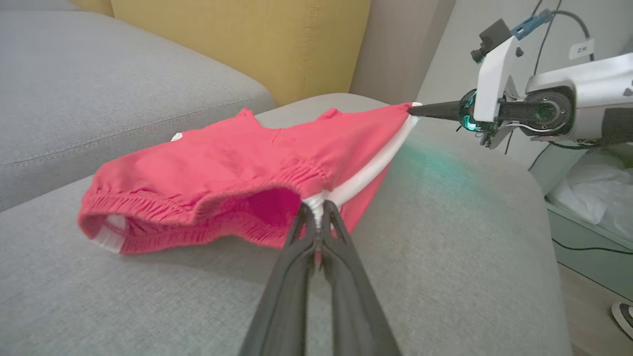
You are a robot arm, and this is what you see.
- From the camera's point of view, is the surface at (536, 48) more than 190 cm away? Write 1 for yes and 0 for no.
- 0
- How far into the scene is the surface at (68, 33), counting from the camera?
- 60.3 cm
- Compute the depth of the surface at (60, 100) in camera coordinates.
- 36.6 cm
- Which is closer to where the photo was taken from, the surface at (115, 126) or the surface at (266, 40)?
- The surface at (115, 126)
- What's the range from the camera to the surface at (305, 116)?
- 43.7 cm
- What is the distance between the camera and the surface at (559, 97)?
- 21.0 cm
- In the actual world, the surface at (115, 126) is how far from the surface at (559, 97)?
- 56.7 cm
